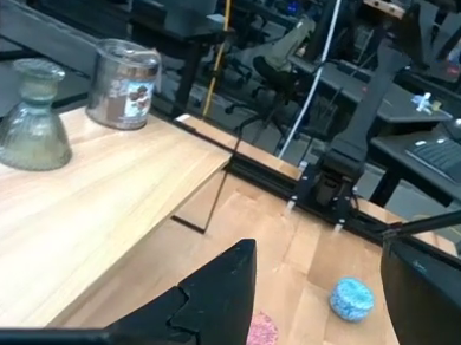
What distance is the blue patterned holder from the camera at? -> 22.1 inches
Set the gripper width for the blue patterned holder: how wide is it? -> 2.3 inches
